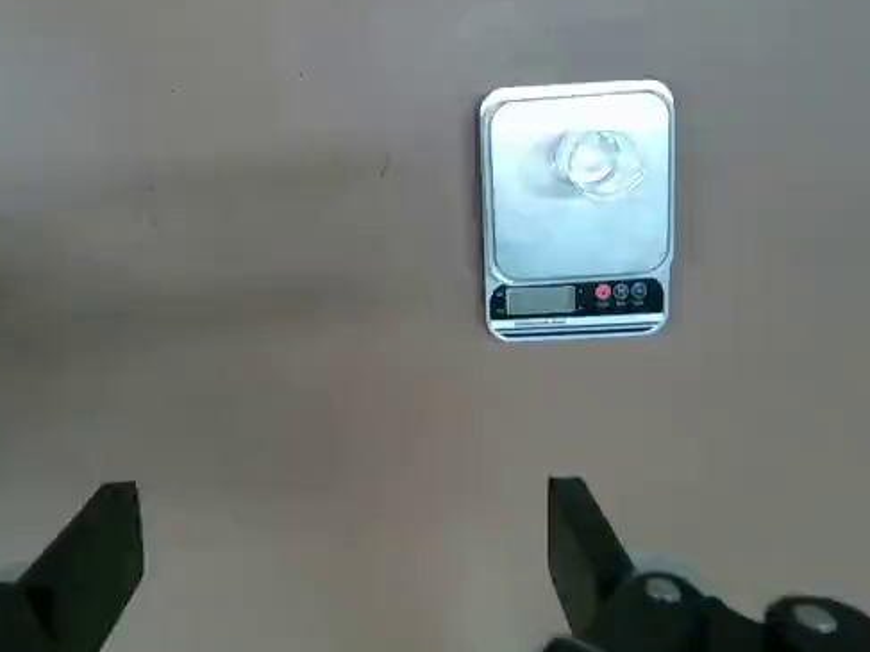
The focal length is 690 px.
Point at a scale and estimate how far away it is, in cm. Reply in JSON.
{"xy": [577, 158], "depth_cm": 51.6}
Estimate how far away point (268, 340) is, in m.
0.59
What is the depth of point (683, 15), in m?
0.53
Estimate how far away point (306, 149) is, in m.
0.56
